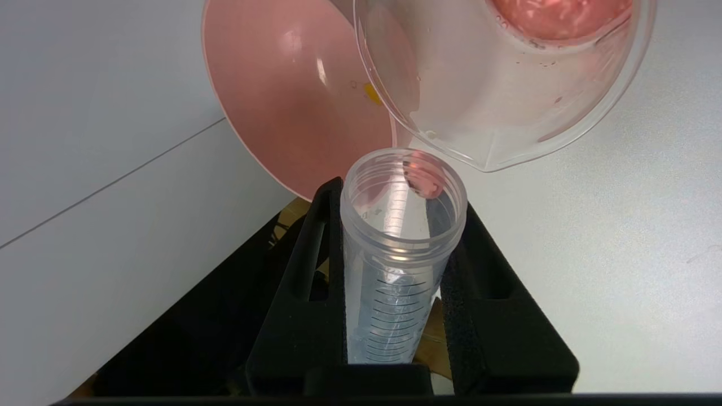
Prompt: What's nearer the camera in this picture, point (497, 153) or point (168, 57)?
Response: point (497, 153)

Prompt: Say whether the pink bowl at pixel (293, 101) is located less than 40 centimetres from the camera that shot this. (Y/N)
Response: Y

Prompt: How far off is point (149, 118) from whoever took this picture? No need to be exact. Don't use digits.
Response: thirty-three centimetres

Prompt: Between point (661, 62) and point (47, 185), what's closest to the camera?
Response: point (661, 62)

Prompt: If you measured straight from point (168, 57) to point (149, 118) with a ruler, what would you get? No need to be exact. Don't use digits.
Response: six centimetres

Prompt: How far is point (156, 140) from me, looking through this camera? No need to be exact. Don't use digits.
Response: thirty-six centimetres

